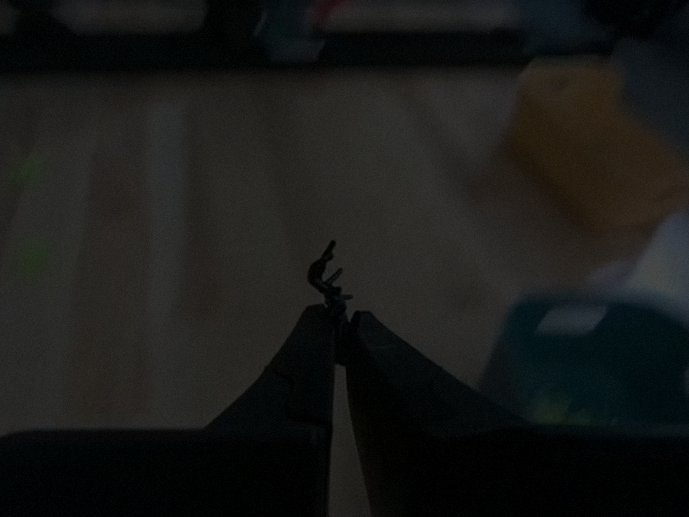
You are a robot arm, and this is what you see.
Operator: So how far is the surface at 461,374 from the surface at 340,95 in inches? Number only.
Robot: 11.6
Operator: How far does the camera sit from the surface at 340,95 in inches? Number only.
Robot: 17.6
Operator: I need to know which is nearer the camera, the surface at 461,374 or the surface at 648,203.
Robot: surface at 461,374
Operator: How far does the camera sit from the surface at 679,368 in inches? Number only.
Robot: 9.6
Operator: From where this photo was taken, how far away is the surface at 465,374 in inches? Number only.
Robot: 10.5
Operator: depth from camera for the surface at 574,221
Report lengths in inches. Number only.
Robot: 14.6
